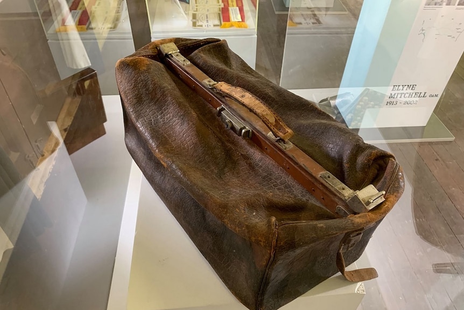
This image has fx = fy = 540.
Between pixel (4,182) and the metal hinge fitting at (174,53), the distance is 42.3 centimeters.
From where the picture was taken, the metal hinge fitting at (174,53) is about 94.8 centimeters away.
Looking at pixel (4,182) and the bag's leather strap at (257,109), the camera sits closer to the bag's leather strap at (257,109).
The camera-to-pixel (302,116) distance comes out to 84.9 centimeters.
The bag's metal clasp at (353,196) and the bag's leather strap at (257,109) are 19.1 centimeters apart.
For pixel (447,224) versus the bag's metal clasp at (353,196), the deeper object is pixel (447,224).
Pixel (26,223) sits 104.3 centimeters from the camera.
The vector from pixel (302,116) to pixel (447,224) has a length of 59.7 centimeters.
